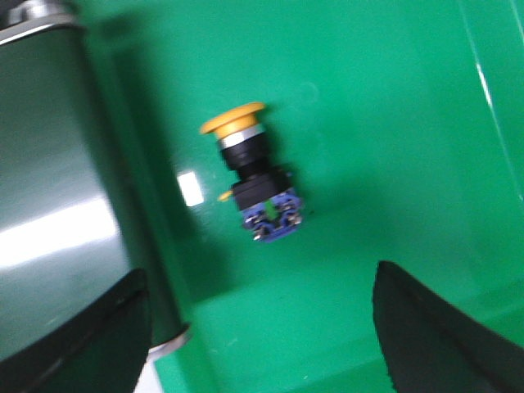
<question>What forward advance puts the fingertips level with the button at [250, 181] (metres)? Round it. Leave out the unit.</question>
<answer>0.11</answer>
